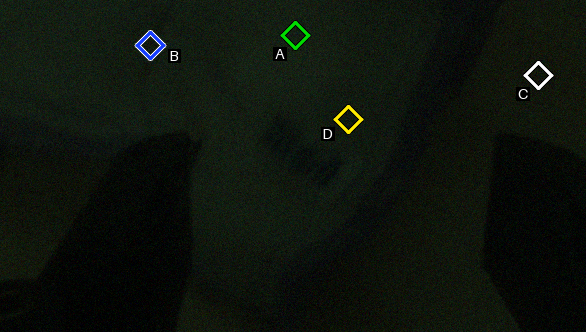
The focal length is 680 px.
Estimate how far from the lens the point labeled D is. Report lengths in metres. 0.145
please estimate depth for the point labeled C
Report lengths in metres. 0.175
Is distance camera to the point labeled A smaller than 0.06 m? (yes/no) no
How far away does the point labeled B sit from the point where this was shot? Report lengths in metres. 0.165
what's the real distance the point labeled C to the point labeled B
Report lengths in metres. 0.100
